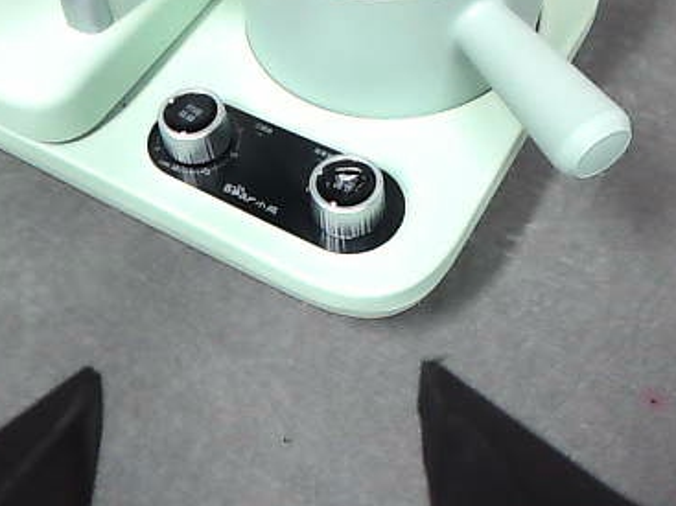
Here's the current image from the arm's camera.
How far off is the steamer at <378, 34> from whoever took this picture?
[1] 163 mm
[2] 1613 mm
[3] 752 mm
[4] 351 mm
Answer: [4] 351 mm
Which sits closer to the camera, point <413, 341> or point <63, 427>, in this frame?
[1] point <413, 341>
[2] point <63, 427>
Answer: [2] point <63, 427>
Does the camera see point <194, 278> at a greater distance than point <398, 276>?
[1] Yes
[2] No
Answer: [1] Yes
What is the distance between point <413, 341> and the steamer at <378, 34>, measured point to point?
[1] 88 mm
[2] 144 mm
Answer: [2] 144 mm
